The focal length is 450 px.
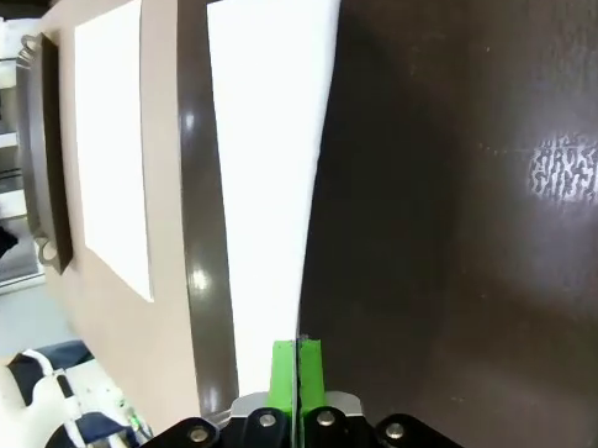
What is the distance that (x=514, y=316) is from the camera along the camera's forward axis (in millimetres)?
163

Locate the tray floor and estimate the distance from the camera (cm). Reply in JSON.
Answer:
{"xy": [490, 170], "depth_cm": 16.1}

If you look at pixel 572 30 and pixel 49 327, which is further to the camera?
pixel 49 327

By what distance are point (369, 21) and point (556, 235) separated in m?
0.122

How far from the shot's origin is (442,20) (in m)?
0.162

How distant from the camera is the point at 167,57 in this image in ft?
1.073

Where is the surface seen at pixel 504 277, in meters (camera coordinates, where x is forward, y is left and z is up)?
(0.164, -0.082, -0.021)

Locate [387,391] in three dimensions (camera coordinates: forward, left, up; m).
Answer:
(0.221, -0.047, -0.088)

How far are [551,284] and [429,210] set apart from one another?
0.199 ft

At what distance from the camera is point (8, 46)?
3.407m

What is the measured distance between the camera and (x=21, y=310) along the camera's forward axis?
13.653 ft

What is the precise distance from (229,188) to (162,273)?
160 millimetres

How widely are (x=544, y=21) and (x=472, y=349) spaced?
0.449 feet

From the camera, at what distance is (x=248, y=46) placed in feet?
0.802

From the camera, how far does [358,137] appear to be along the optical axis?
20.6cm

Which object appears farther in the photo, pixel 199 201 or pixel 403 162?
pixel 199 201

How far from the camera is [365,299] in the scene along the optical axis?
0.222m

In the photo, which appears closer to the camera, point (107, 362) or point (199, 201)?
point (199, 201)
